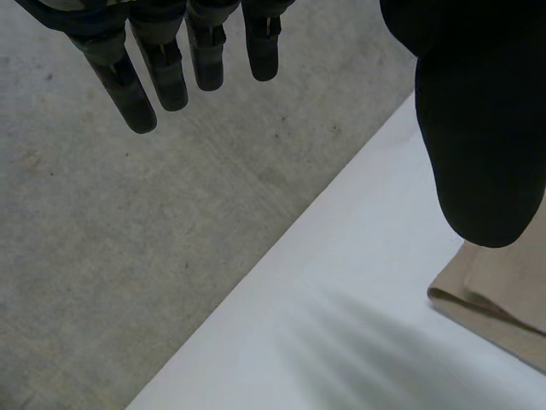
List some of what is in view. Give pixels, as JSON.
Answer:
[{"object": "beige garment", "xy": [503, 299]}]

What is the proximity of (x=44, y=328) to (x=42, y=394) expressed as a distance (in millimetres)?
113

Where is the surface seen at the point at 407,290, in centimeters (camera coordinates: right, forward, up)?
(12.7, 31.7, -7.9)

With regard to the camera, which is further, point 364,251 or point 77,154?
point 77,154

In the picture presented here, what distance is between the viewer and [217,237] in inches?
25.71

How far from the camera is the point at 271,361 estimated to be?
0.388 m

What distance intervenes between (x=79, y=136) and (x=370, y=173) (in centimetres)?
50.8

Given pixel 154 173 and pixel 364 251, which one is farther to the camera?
pixel 154 173

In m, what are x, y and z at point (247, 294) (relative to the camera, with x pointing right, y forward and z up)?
(-0.046, 0.591, -0.152)

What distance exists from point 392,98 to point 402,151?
0.883ft

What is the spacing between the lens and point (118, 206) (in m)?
0.592

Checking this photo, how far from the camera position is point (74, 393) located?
0.580 metres

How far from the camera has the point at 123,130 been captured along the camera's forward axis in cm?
59.1

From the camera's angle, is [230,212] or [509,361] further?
[230,212]

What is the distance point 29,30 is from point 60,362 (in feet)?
1.826

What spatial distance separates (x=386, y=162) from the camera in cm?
57.9

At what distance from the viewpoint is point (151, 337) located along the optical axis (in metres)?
0.619

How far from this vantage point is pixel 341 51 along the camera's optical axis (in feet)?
2.397
